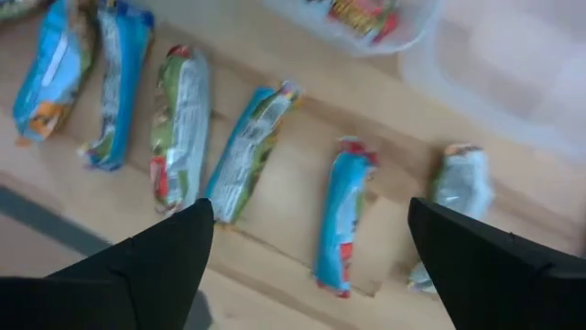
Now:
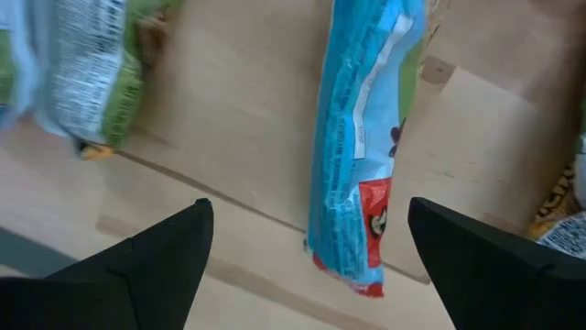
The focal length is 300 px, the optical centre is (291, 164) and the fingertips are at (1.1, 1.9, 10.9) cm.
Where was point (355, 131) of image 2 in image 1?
[338, 222]
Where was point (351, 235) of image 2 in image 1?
[335, 267]
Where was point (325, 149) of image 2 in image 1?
[326, 229]
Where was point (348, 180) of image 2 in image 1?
[335, 242]
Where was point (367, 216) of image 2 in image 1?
[343, 258]
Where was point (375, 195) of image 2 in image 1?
[346, 249]
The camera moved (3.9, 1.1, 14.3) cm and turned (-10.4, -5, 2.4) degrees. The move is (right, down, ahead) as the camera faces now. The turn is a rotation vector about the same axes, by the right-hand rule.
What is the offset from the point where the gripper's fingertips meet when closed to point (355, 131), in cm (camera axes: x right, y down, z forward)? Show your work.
Match in image 1: (338, 222)
Lens distortion: small
Corrected for the turn = (338, 222) rotated by (10.4, 5, -2.4) degrees = (366, 165)
Parallax in y = 165 - 131 = 34 px
Pixels from centre = 165 - 164 = 1 px
Depth = (focal length * move down - pixels from centre * move ahead) / parallax = (300 * 1.1 - 1 * 14.3) / 34 = (330 - 14.3) / 34 = 315.7 / 34 = 9.3 cm
Right of the camera = (x - centre x) * depth / focal length = (355 - 291) * 9.3 / 300 = 2.0 cm
Down from the camera = (y - centre y) * depth / focal length = (131 - 164) * 9.3 / 300 = -1.0 cm
Offset = (right, down, depth) - fingertips = (2.0, -1.0, 9.3) - (1.1, 1.9, 10.9) = (0.9, -2.9, -1.6) cm
Between the fingers? no
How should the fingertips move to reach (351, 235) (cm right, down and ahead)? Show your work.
Match in image 1: (335, 267)
Lens distortion: small
Corrected for the turn = (335, 267) rotated by (10.4, 5, -2.4) degrees = (363, 208)
Parallax in y = 208 - 235 = -27 px
Pixels from centre = 208 - 164 = 44 px
Depth = (focal length * move down - pixels from centre * move ahead) / parallax = (300 * 1.1 - 44 * 14.3) / (-27) = (330 - 629.2) / (-27) = -299.2 / (-27) = 11.1 cm
Right of the camera = (x - centre x) * depth / focal length = (351 - 291) * 11.1 / 300 = 2.2 cm
Down from the camera = (y - centre y) * depth / focal length = (235 - 164) * 11.1 / 300 = 2.6 cm
Offset = (right, down, depth) - fingertips = (2.2, 2.6, 11.1) - (1.1, 1.9, 10.9) = (1.1, 0.7, 0.2) cm
Between the fingers? yes
